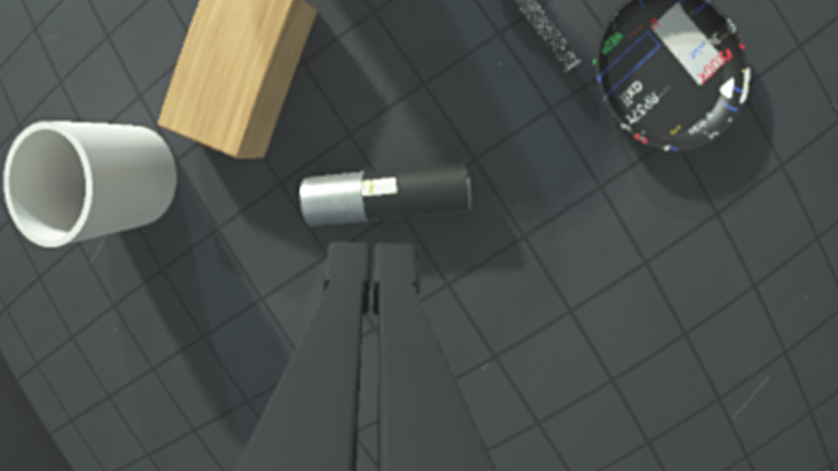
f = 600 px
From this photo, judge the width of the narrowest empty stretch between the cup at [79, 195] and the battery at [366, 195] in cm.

7.1

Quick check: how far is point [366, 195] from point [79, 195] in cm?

14.7

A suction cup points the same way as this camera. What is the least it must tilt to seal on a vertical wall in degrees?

79

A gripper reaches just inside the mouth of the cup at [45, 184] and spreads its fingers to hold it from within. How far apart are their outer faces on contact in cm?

4.6

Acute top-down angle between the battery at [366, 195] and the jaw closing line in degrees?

8

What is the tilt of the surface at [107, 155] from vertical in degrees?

0

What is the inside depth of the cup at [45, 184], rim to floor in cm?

6.5

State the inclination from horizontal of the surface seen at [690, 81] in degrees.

0

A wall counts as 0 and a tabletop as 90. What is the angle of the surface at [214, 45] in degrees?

90

